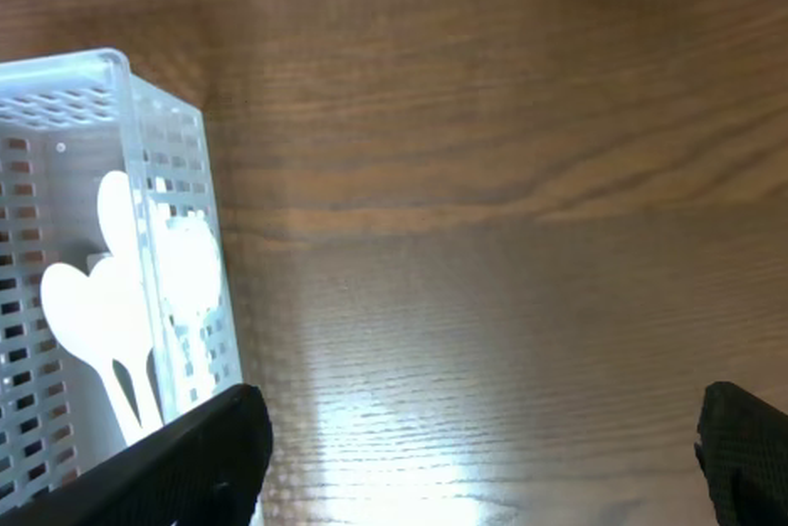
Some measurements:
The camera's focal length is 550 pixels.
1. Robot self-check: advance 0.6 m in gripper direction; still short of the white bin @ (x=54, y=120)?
nope
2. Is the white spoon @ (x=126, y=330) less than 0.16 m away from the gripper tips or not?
nope
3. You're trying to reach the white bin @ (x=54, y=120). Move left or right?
left
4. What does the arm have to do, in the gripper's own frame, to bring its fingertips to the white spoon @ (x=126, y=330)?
left: 0.210 m, down: 0.120 m, forward: 0.197 m
